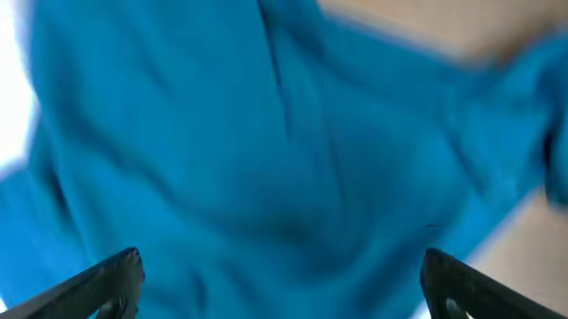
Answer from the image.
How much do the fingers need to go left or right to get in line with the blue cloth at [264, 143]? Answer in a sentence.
The left/right gap between the gripper fingers and the blue cloth at [264, 143] measures 1.8 cm to the left.
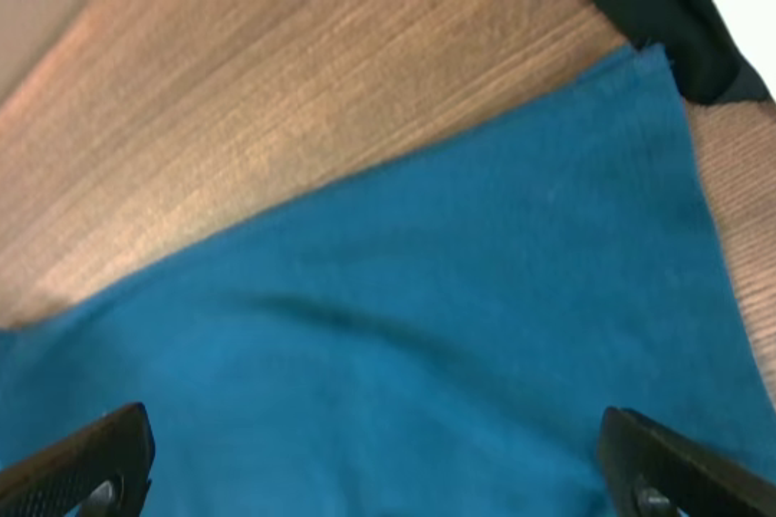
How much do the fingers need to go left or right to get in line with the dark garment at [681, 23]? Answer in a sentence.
The left/right gap between the gripper fingers and the dark garment at [681, 23] measures 12.4 cm to the right.
